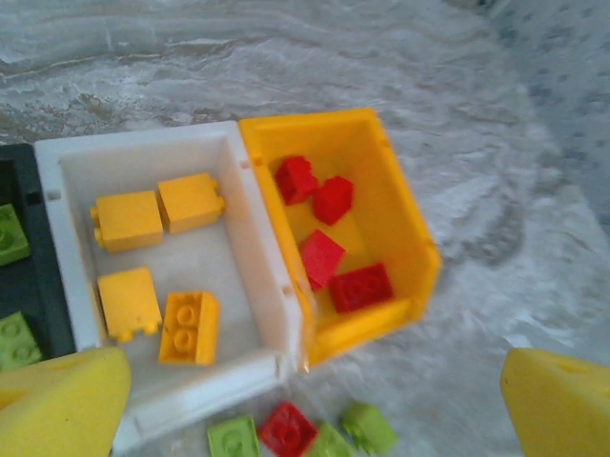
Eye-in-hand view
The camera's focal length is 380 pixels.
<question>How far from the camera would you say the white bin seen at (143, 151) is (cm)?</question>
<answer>I'd estimate 24.0 centimeters.</answer>
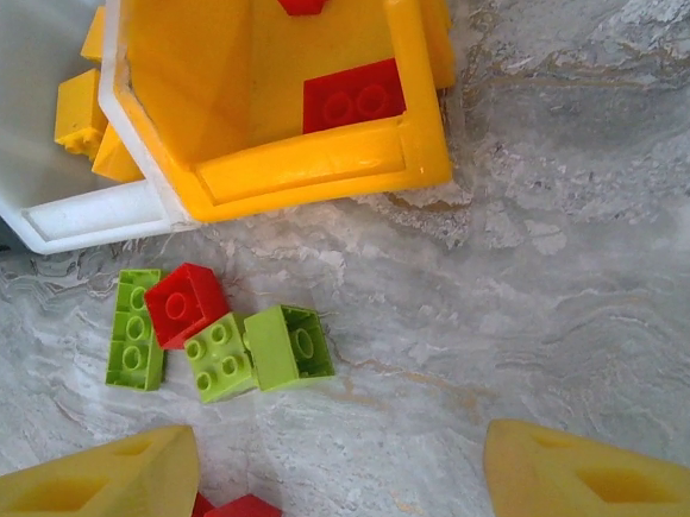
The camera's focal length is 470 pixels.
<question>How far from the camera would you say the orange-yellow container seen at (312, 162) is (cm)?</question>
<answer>I'd estimate 18.4 centimeters.</answer>
